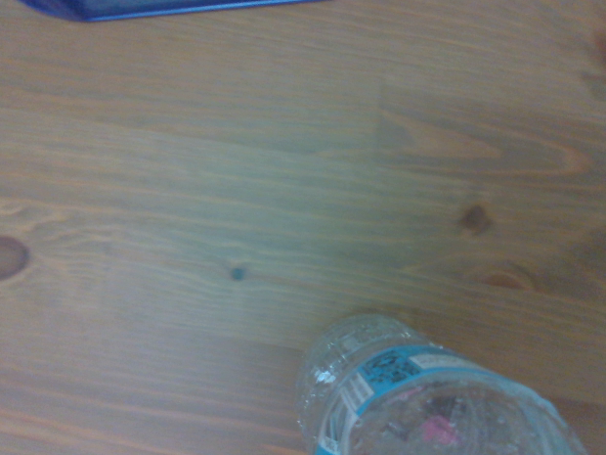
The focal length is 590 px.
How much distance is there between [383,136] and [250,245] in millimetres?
78

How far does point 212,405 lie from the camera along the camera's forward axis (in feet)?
0.884

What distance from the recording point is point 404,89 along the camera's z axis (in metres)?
0.269

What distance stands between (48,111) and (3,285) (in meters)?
0.081

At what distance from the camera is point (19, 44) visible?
27.0 centimetres

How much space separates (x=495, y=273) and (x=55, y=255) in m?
0.199

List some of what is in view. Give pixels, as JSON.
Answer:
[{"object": "bottle", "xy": [428, 395]}]

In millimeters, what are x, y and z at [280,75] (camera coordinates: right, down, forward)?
(-10, -69, 269)

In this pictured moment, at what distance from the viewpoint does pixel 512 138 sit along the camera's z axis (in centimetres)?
26.9

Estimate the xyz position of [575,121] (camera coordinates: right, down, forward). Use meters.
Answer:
(0.122, -0.048, 0.269)

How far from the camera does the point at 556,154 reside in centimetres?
26.9

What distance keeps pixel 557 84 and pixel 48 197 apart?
0.772 ft

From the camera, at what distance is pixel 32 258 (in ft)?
0.888

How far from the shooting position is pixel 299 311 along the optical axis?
0.883 ft

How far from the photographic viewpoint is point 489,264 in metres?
0.269
